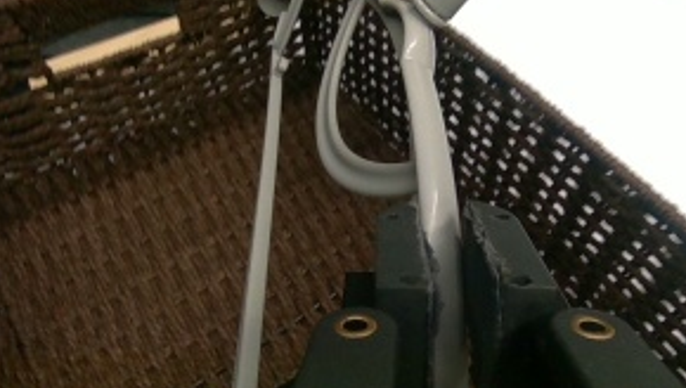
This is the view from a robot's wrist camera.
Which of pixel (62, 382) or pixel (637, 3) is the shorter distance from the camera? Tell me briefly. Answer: Pixel (62, 382) is in front.
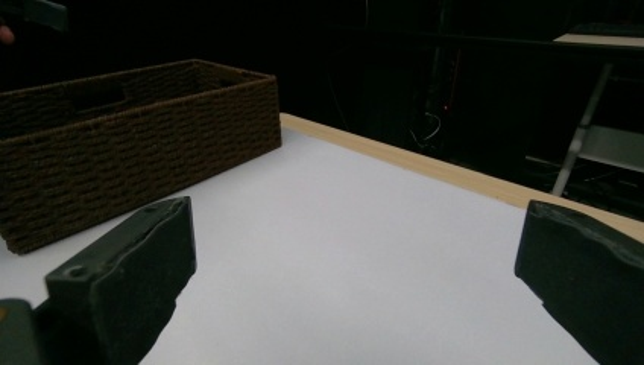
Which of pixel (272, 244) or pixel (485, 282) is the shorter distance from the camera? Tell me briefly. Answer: Pixel (485, 282) is in front.
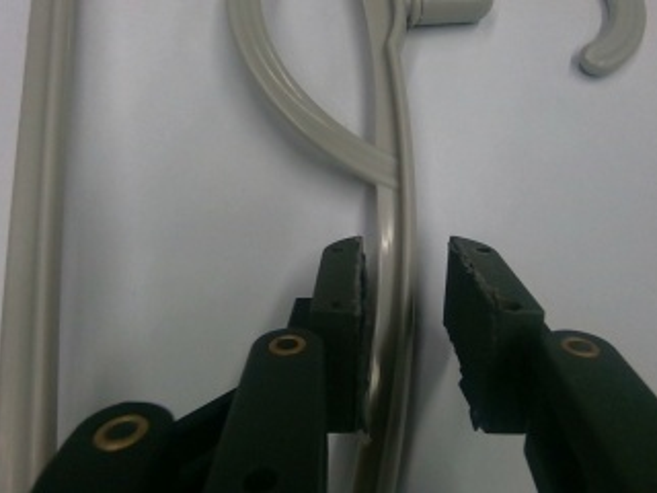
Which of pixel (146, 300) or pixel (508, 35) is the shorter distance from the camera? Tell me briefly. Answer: Pixel (146, 300) is in front.
